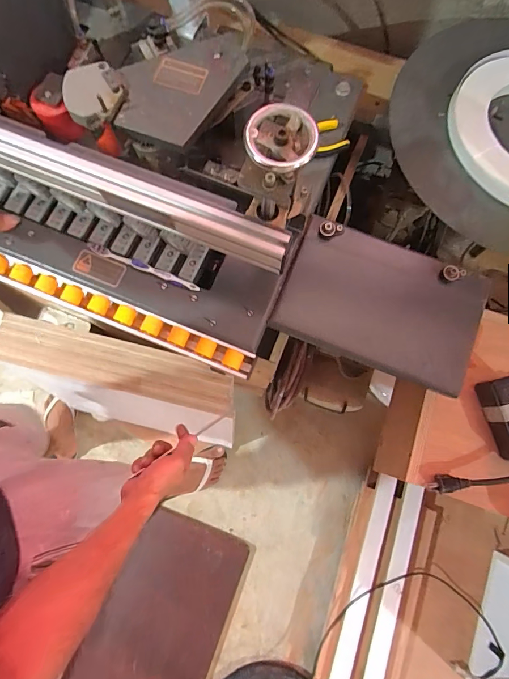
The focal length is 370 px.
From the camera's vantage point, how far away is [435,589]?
1091 mm

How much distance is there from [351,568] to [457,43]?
1284 millimetres

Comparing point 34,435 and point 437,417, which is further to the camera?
point 34,435

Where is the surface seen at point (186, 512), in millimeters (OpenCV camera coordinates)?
(-218, 557, 1200)

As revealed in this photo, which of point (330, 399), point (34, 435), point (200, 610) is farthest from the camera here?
point (200, 610)

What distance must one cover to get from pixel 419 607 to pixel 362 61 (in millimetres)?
1416

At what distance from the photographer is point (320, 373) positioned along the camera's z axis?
36.45 inches

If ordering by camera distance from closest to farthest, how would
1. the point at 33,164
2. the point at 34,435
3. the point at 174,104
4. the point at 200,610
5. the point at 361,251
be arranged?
the point at 33,164 → the point at 174,104 → the point at 361,251 → the point at 34,435 → the point at 200,610

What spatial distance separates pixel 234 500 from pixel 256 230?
1001mm

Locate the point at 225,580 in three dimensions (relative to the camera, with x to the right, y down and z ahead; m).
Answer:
(-0.087, 0.733, 1.134)

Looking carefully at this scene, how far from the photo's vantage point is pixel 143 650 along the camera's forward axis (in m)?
1.086

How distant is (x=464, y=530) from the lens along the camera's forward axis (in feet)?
3.685

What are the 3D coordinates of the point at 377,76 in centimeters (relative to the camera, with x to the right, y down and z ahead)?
(25.7, -55.1, 78.2)

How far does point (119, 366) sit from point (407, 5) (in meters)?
0.945

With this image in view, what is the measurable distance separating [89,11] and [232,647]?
1.606m

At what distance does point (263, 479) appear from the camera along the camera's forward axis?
1.212m

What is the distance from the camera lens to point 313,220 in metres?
0.595

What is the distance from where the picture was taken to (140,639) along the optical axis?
1089 millimetres

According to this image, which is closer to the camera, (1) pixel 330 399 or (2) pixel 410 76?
(2) pixel 410 76

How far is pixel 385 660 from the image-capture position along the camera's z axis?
3.331 ft

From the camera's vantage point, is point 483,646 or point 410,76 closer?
point 410,76

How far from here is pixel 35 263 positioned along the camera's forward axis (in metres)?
0.584

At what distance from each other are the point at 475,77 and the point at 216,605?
1.422 meters
